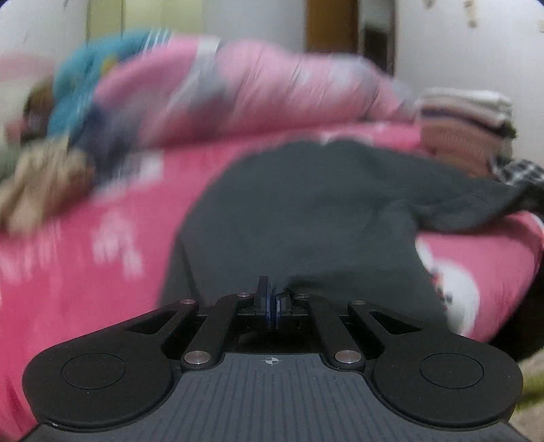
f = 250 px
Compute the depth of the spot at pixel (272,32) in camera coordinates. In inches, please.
83
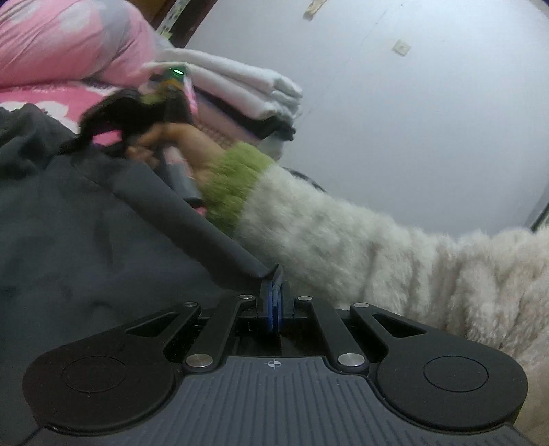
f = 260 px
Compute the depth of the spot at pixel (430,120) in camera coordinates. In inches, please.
40
